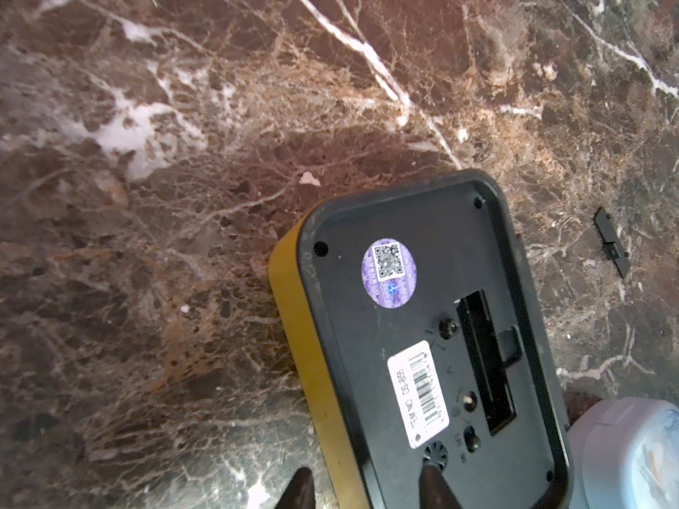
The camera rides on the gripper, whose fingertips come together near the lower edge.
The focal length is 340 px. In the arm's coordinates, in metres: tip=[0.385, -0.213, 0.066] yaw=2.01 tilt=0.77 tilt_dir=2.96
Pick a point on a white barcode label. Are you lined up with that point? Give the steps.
White barcode label: pixel (411, 367)
Going straight down, the gripper lands at: (339, 465)
Error right in the image ≈ 0.027 m
Error up in the image ≈ 0.028 m
Image right, in the arm's axes = (cos(yaw), sin(yaw)) = (cos(2.01), sin(2.01)) = (-0.425, 0.905)
Image up, in the arm's axes = (-sin(yaw), cos(yaw)) = (-0.905, -0.425)
Move = error right · image right + error up · image up = 0.027 · (-0.425, 0.905) + 0.028 · (-0.905, -0.425) = (-0.037, 0.013) m
New position = tip + move = (0.385, -0.213) + (-0.037, 0.013) = (0.348, -0.200) m
Length of the move = √((-0.037)² + 0.013²) = 0.039 m
Lined up (within 0.02 m)? 0.039 ≥ 0.02, so no
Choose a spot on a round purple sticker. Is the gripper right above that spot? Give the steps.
Round purple sticker: pixel (388, 260)
Going straight down, the gripper lands at: (339, 465)
Error right in the image ≈ 0.017 m
Error up in the image ≈ 0.064 m
Image right, in the arm's axes = (cos(yaw), sin(yaw)) = (cos(2.01), sin(2.01)) = (-0.425, 0.905)
Image up, in the arm's axes = (-sin(yaw), cos(yaw)) = (-0.905, -0.425)
Move = error right · image right + error up · image up = 0.017 · (-0.425, 0.905) + 0.064 · (-0.905, -0.425) = (-0.065, -0.012) m
New position = tip + move = (0.385, -0.213) + (-0.065, -0.012) = (0.320, -0.225) m
Length of the move = √((-0.065)² + (-0.012)²) = 0.066 m
Lined up (within 0.02 m)? 0.066 ≥ 0.02, so no
